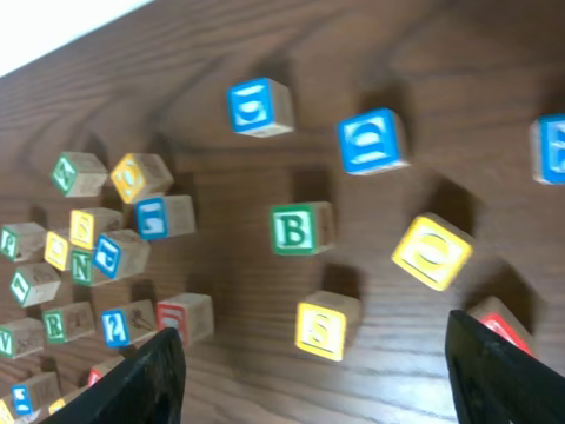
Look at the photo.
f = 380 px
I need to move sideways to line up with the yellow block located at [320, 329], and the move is 11mm right.
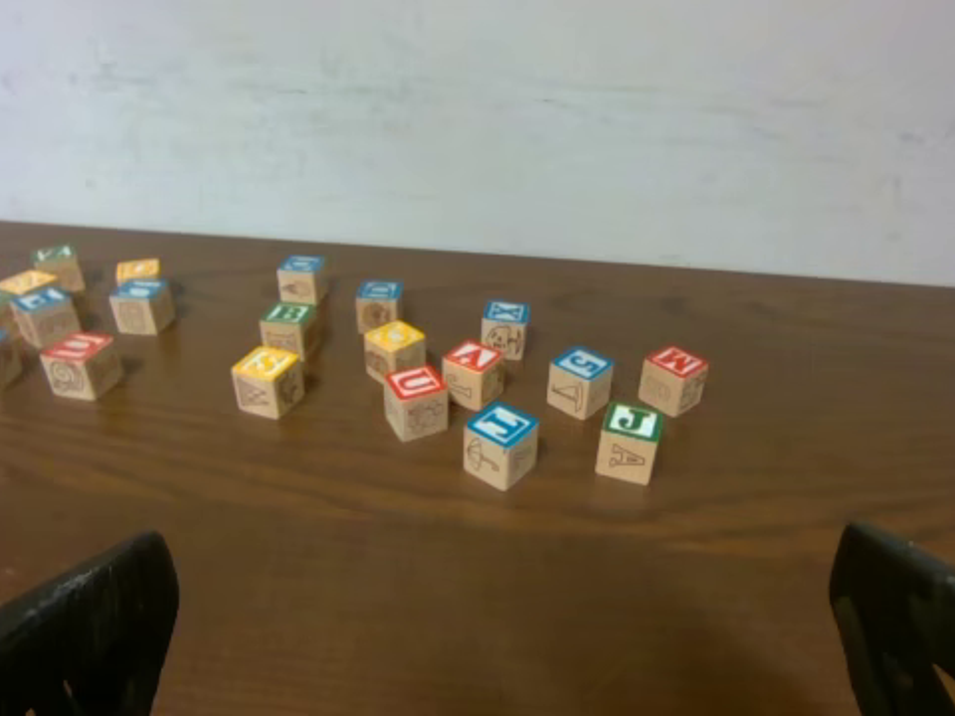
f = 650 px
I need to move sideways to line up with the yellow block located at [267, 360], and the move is 138mm left.
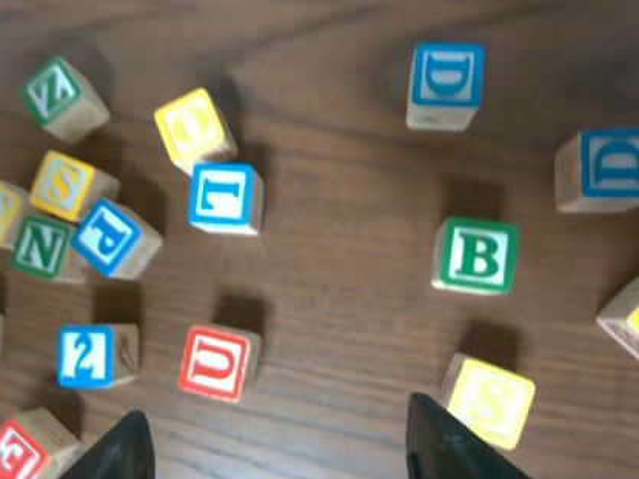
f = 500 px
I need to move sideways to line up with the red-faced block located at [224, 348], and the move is 20mm left.
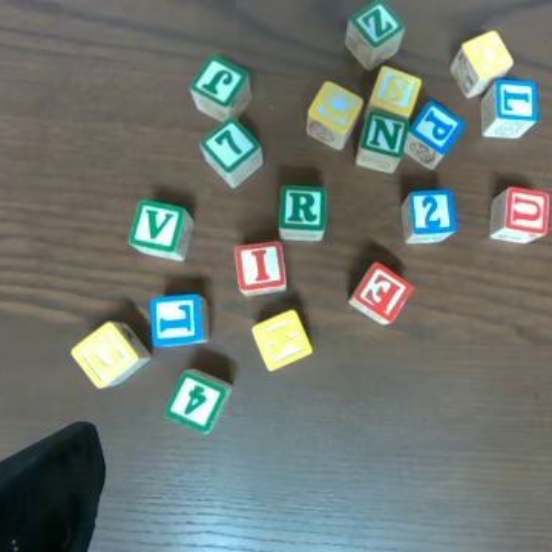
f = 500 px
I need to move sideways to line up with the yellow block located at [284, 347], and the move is 33mm left.
